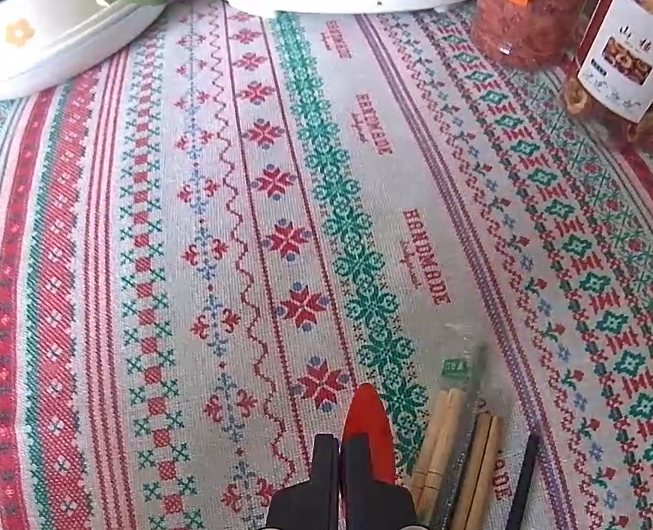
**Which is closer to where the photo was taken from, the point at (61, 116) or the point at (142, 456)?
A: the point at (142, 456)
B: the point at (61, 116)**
A

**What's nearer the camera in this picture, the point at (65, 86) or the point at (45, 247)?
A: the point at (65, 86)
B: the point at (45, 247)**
B

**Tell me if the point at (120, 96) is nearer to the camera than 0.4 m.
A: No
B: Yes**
B

